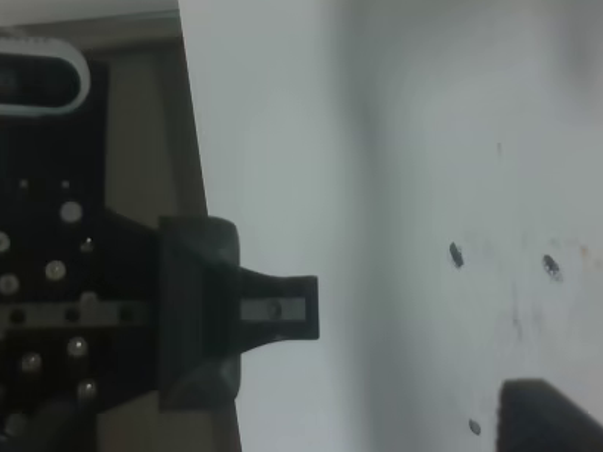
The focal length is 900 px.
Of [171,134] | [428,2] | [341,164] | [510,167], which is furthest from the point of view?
[171,134]

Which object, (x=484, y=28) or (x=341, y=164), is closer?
(x=484, y=28)

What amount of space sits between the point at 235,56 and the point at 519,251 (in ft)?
1.102

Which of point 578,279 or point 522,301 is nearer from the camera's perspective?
point 578,279

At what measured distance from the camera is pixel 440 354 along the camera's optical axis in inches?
17.06

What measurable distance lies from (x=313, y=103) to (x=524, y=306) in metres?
0.207

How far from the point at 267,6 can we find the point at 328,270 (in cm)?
17.3

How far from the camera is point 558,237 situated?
0.338 metres

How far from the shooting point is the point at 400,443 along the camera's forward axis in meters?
0.489

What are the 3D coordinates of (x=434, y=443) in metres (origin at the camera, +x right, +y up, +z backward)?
(0.065, -0.108, -0.454)

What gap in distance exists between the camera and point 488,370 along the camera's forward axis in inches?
15.58

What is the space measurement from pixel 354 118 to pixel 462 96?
4.10 inches

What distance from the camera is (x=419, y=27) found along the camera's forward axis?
15.95 inches

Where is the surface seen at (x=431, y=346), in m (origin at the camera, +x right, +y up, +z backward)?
(0.063, -0.058, -0.440)

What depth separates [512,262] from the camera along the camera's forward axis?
0.368 metres

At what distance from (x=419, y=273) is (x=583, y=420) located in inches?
13.28

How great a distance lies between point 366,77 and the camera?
459 millimetres

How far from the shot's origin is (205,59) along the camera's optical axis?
704mm

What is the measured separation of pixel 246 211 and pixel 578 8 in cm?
39.0

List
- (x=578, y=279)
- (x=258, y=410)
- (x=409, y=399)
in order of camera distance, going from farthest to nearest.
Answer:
(x=258, y=410) > (x=409, y=399) > (x=578, y=279)

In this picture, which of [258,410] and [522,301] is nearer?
[522,301]

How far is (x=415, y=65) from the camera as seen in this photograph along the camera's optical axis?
0.414 m

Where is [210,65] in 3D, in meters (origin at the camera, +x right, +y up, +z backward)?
(-0.072, 0.126, -0.699)
